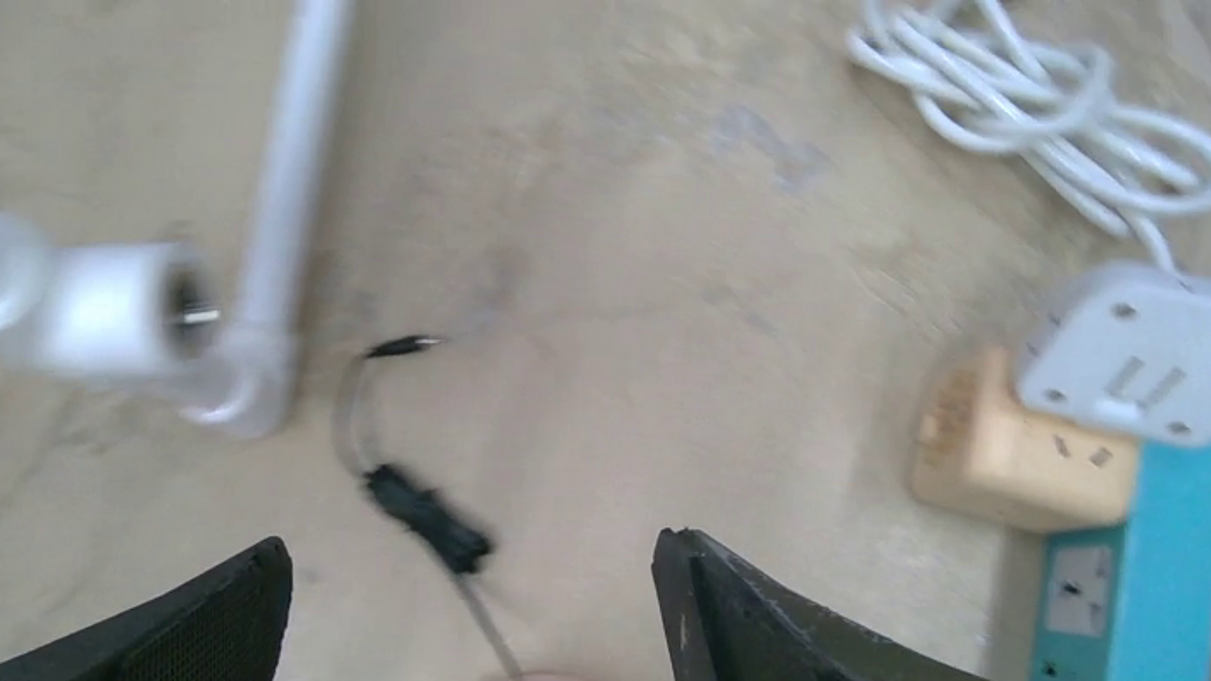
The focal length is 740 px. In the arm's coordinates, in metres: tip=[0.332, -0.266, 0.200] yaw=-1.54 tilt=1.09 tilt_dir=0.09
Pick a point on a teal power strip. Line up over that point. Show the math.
Teal power strip: pixel (1129, 599)
Spot straight below the gripper: (554, 576)
Gap right in the picture: about 0.209 m
Gap up in the picture: about -0.011 m
Picture right, in the arm's axes = (cos(yaw), sin(yaw)) = (cos(-1.54), sin(-1.54)) = (0.031, -1.000)
Picture up, in the arm's axes = (-sin(yaw), cos(yaw)) = (1.000, 0.031)
Move = gap right * picture right + gap up * picture up = 0.209 * (0.031, -1.000) + (-0.011) * (1.000, 0.031) = (-0.005, -0.209) m
Target = tip + move = (0.332, -0.266) + (-0.005, -0.209) = (0.327, -0.475) m
Length of the move = sqrt((-0.005)^2 + (-0.209)^2) = 0.209 m
Already lined up (within 0.02 m)? 0.209 >= 0.02, so no
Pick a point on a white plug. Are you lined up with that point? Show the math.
White plug: pixel (1129, 362)
Spot straight below the gripper: (554, 576)
Gap right in the picture: about 0.195 m
Gap up in the picture: about 0.063 m
Picture right, in the arm's axes = (cos(yaw), sin(yaw)) = (cos(-1.54), sin(-1.54)) = (0.031, -1.000)
Picture up, in the arm's axes = (-sin(yaw), cos(yaw)) = (1.000, 0.031)
Move = gap right * picture right + gap up * picture up = 0.195 * (0.031, -1.000) + 0.063 * (1.000, 0.031) = (0.069, -0.193) m
Target = tip + move = (0.332, -0.266) + (0.069, -0.193) = (0.401, -0.459) m
Length of the move = sqrt(0.069^2 + (-0.193)^2) = 0.205 m
Lined up (within 0.02 m)? 0.205 >= 0.02, so no
